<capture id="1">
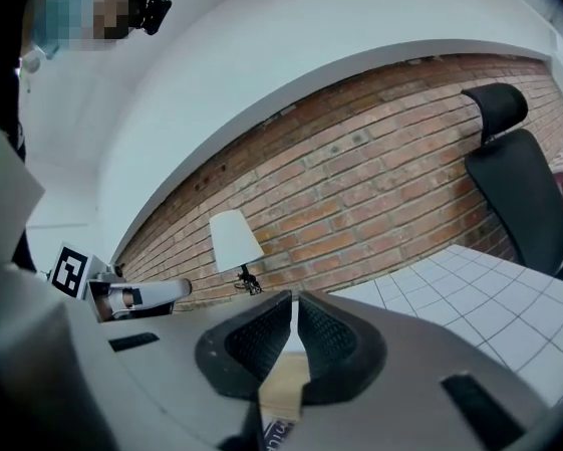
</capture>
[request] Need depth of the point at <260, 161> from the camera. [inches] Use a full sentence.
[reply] Along the camera's viewing axis, the point at <260, 161> is 22.5 inches out.
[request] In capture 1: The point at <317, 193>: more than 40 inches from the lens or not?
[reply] No
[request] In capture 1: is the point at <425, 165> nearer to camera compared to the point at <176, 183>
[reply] Yes
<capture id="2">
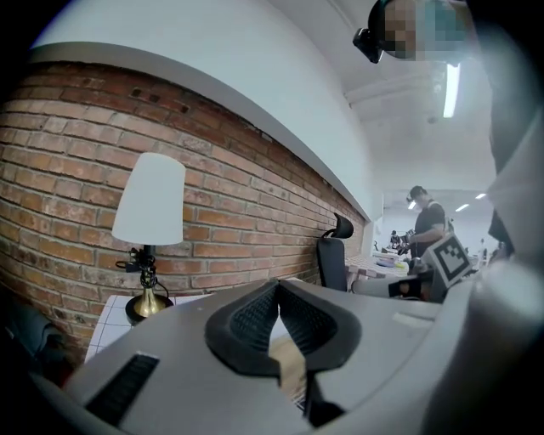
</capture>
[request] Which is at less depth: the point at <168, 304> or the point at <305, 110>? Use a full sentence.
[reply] Out of the point at <168, 304> and the point at <305, 110>, closest to the camera is the point at <168, 304>.
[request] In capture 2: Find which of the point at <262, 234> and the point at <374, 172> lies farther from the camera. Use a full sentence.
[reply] Comparing how far the point at <262, 234> and the point at <374, 172> are from the camera, the farther is the point at <374, 172>.
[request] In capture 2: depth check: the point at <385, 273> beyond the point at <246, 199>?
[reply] Yes
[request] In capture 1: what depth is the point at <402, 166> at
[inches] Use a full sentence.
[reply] By my estimate, the point at <402, 166> is 15.1 inches from the camera.
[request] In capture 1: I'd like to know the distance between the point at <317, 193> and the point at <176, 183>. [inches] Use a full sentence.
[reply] The vector from the point at <317, 193> to the point at <176, 183> has a length of 27.6 inches.
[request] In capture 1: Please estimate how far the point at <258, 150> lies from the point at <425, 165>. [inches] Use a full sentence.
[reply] The distance separating the point at <258, 150> and the point at <425, 165> is roughly 24.1 inches.
